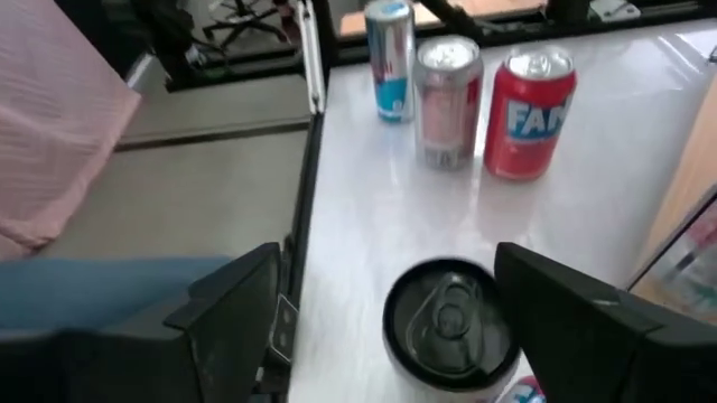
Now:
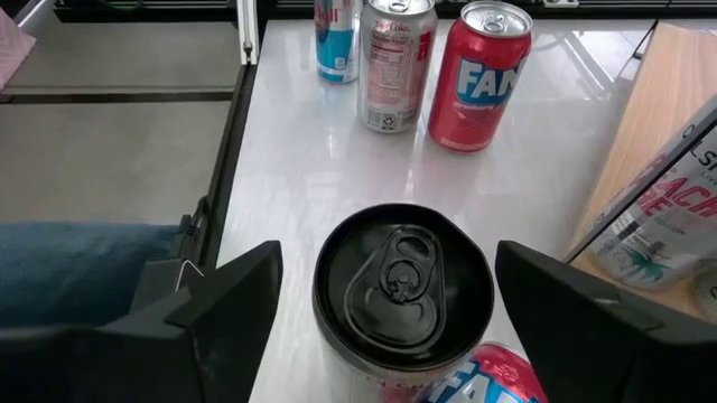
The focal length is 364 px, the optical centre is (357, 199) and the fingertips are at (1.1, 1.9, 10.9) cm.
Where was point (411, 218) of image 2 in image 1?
[457, 269]
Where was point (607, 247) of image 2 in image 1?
[668, 276]
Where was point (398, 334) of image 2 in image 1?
[448, 363]
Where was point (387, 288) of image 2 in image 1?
[438, 326]
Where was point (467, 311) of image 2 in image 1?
[500, 345]
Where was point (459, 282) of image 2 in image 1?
[494, 321]
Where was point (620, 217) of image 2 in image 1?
[673, 248]
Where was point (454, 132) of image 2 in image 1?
[508, 164]
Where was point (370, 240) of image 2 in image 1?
[426, 287]
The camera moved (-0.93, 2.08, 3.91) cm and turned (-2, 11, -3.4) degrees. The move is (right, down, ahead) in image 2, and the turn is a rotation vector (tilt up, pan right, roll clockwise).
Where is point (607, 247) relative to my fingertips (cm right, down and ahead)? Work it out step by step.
Same point in image 1: (668, 276)
Lens distortion: small
Corrected for the turn = (668, 276) rotated by (2, -11, 3.4) degrees = (558, 268)
Parallax in x = 558 - 607 = -49 px
Pixels from centre = 558 - 357 = 201 px
Depth = (focal length · move right - pixels from centre · move ahead) / parallax = (364 · (-0.93) - 201 · 3.91) / (-49) = (-338.52 - 785.91) / (-49) = -1124.43 / (-49) = 22.9 cm
Right of the camera ≈ 15.9 cm
Down from the camera ≈ 3.1 cm
Offset = (right, down, depth) - fingertips = (15.9, 3.1, 22.9) - (1.1, 1.9, 10.9) = (14.8, 1.2, 12.0) cm
Between the fingers? no
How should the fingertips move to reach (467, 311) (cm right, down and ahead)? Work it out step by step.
Same point in image 1: (500, 345)
Lens distortion: small
Corrected for the turn = (500, 345) rotated by (2, -11, 3.4) degrees = (415, 329)
Parallax in x = 415 - 467 = -52 px
Pixels from centre = 415 - 357 = 58 px
Depth = (focal length · move right - pixels from centre · move ahead) / parallax = (364 · (-0.93) - 58 · 3.91) / (-52) = (-338.52 - 226.78) / (-52) = -565.3 / (-52) = 10.9 cm
Right of the camera = (x - centre x) · depth / focal length = (467 - 357) · 10.9 / 364 = 3.3 cm
Down from the camera = (y - centre y) · depth / focal length = (311 - 199) · 10.9 / 364 = 3.4 cm
Offset = (right, down, depth) - fingertips = (3.3, 3.4, 10.9) - (1.1, 1.9, 10.9) = (2.2, 1.5, 0.0) cm
Between the fingers? maybe
